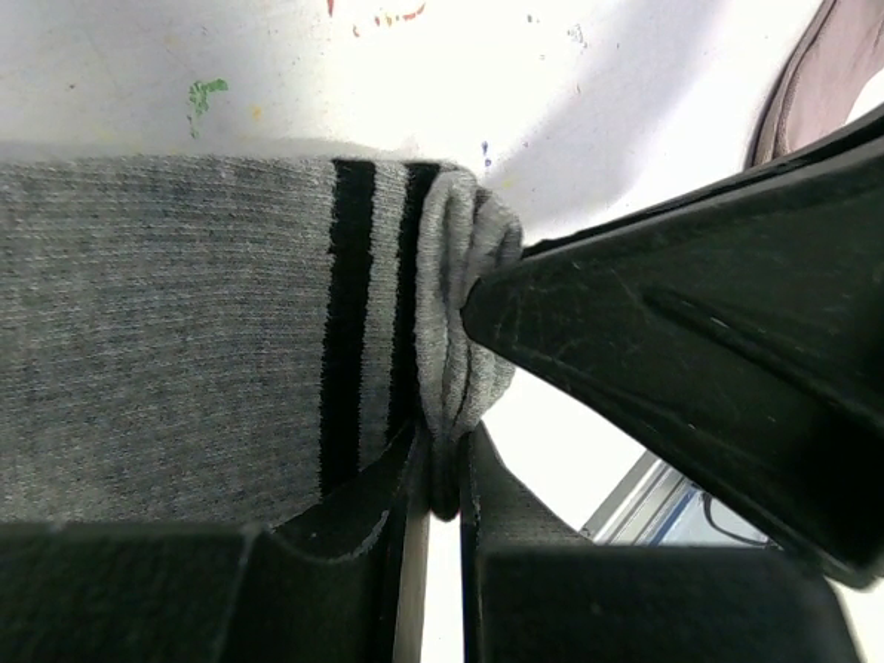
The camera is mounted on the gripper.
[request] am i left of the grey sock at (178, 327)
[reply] no
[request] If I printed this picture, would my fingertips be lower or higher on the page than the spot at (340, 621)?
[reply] higher
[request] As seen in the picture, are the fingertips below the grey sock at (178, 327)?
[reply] yes
